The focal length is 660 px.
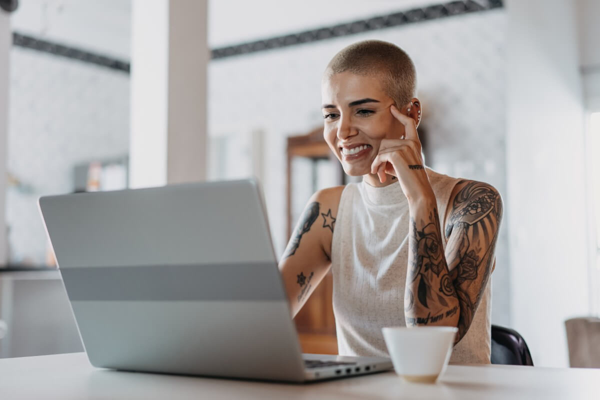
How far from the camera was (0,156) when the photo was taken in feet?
9.01

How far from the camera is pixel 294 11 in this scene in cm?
535

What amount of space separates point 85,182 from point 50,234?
5.45 m

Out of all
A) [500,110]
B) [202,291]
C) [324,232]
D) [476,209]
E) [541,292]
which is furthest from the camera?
[500,110]

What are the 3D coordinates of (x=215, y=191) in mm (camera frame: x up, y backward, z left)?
(9, -712, 91)

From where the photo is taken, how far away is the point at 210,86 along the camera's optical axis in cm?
661

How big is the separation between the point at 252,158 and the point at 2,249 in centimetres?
339

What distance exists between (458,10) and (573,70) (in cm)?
98

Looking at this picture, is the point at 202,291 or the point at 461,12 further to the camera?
the point at 461,12

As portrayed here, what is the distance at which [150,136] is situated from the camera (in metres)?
2.58

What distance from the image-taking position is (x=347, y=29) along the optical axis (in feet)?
18.6

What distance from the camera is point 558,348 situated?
436cm

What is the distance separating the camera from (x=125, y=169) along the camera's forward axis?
5965mm

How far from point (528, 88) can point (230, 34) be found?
2841 mm

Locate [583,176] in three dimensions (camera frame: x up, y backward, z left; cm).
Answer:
(18, -501, -215)

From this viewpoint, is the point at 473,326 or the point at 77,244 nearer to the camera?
the point at 77,244

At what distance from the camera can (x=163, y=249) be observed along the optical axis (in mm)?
776

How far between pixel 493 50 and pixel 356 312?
4.02 m

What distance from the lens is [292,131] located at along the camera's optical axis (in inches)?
234

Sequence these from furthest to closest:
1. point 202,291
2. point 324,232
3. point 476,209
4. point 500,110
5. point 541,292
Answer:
point 500,110 → point 541,292 → point 324,232 → point 476,209 → point 202,291

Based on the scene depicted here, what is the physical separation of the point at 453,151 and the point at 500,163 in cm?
37

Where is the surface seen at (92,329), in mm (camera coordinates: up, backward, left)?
(-175, -895, 281)

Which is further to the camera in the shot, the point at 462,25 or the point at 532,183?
the point at 462,25
